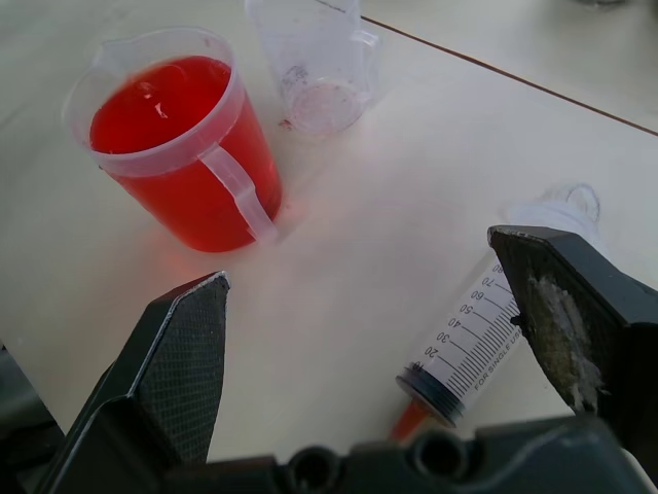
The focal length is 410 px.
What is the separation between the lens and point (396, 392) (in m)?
0.204

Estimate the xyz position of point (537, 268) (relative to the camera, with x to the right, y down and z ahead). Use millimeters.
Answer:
(42, 5, 80)

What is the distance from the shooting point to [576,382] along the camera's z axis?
7.1 cm

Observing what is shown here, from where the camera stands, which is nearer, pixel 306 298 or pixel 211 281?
pixel 211 281

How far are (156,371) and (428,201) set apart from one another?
0.712 feet

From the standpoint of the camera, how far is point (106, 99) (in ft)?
0.684

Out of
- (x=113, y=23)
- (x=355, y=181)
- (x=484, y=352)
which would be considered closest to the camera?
(x=484, y=352)

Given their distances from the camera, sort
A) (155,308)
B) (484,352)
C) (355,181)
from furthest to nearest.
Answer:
(355,181) → (484,352) → (155,308)

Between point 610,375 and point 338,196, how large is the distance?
21.4 cm

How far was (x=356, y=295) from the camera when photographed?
23.2 centimetres

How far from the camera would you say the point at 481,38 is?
0.321 metres

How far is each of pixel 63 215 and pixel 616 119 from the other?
385 millimetres

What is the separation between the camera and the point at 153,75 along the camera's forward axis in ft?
0.727

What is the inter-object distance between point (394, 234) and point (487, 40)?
18.9 cm

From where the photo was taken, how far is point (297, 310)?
0.763 feet

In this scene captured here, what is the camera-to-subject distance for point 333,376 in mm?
212

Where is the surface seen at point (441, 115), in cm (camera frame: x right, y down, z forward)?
(8.3, -9.1, 28.8)

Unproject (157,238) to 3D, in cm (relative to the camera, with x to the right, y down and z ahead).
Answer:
(-10.9, -0.4, 26.8)

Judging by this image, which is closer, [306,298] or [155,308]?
[155,308]

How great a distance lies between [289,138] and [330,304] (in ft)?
0.422

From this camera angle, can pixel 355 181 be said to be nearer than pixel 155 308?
No

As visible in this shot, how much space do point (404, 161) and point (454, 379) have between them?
148 mm

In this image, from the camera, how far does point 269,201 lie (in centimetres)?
24.9
